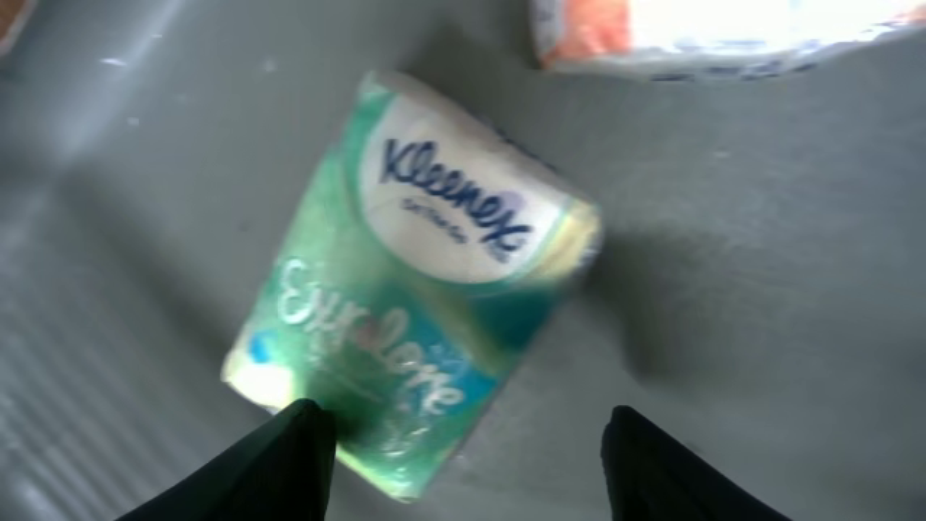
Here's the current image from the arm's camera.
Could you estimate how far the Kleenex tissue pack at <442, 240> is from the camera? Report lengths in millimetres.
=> 84
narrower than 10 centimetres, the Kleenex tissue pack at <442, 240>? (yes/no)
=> yes
